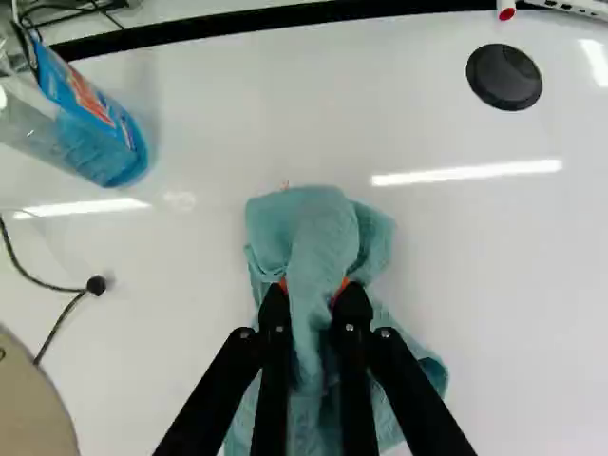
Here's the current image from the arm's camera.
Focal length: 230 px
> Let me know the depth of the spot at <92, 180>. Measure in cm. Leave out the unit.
21.2
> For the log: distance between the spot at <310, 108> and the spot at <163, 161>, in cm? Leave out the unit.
17.0
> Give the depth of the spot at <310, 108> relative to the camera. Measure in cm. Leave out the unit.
25.3
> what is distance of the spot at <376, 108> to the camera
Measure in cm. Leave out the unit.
25.2
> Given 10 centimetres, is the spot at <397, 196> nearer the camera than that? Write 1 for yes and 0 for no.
0
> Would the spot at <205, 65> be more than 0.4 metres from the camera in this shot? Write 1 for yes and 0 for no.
0
